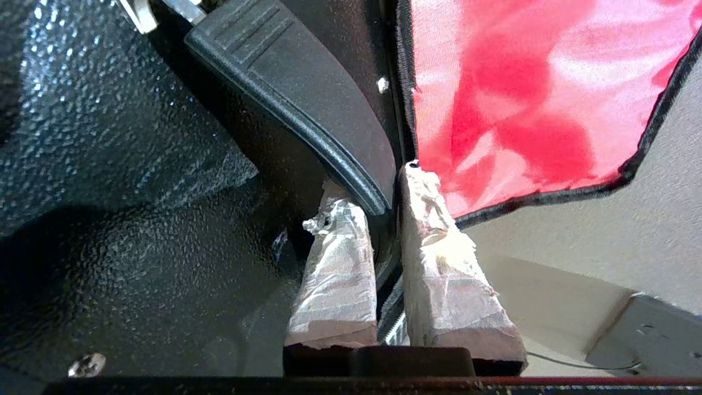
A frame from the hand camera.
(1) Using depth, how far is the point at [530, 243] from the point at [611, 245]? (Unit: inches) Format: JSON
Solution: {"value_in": 3.0}
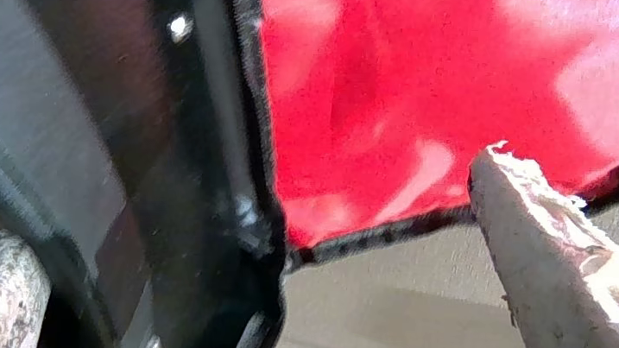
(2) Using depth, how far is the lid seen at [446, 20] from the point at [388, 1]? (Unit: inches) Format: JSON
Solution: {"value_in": 1.0}
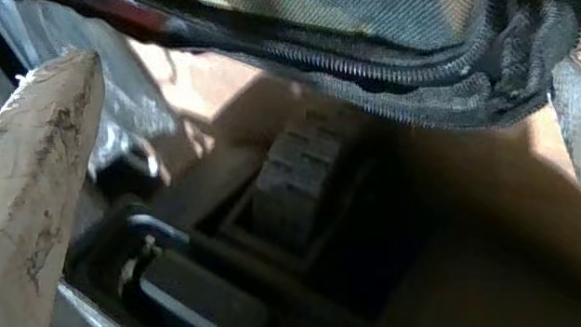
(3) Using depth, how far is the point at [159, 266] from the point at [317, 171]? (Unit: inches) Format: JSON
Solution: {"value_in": 5.0}
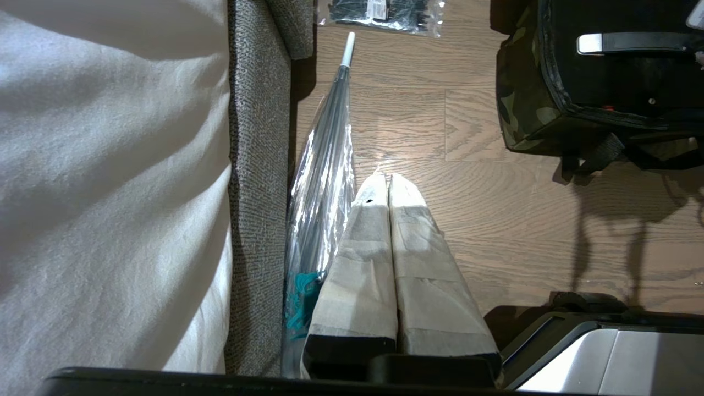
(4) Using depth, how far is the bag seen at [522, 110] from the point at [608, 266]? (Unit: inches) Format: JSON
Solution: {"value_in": 12.3}
